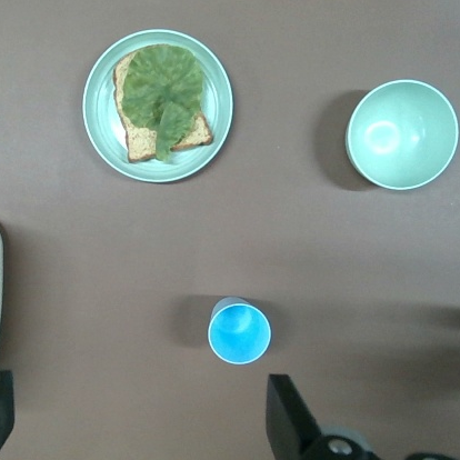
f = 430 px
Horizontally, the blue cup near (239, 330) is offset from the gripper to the right.
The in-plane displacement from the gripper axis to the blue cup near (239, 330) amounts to 4 in to the right and 4 in down.
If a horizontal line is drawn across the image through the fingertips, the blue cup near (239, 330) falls above it.
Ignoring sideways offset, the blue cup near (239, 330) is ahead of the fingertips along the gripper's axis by 16 in.
